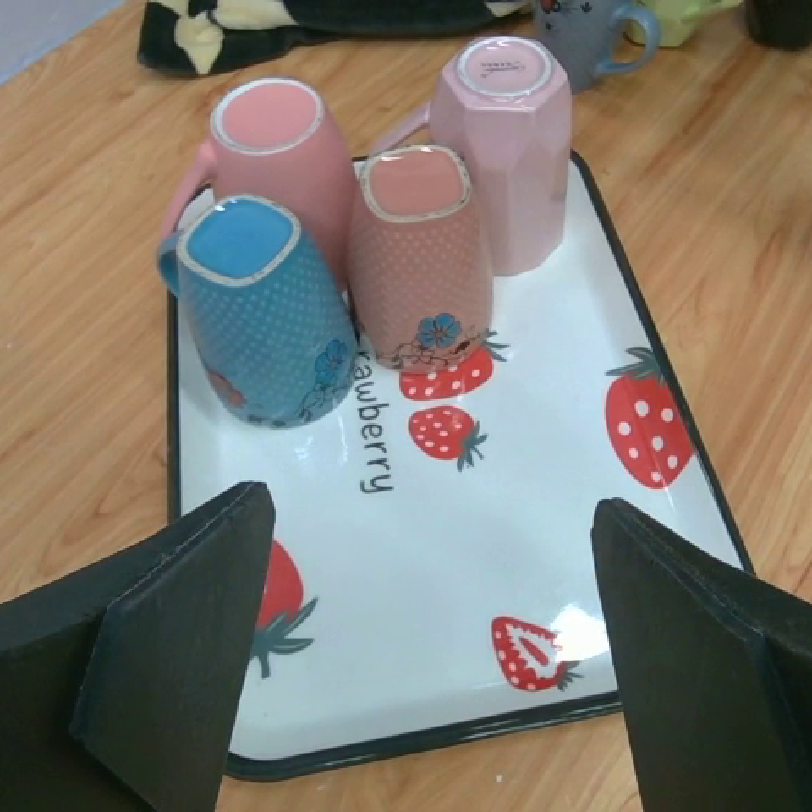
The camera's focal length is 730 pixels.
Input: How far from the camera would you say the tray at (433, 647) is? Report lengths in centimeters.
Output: 33.5 cm
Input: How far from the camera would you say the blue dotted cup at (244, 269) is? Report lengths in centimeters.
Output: 31.4 cm
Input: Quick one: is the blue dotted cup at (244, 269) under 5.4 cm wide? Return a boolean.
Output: false
